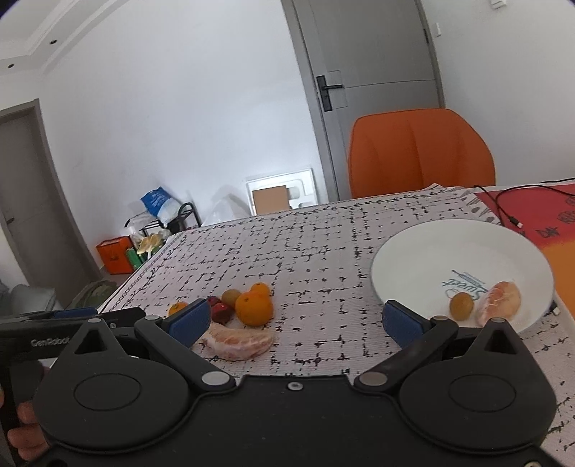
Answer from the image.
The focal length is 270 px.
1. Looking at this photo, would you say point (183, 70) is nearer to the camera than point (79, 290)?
yep
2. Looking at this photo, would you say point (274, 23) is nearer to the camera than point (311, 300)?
nope
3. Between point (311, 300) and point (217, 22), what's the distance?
approx. 1.81 meters
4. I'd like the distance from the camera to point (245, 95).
approx. 1.47 meters
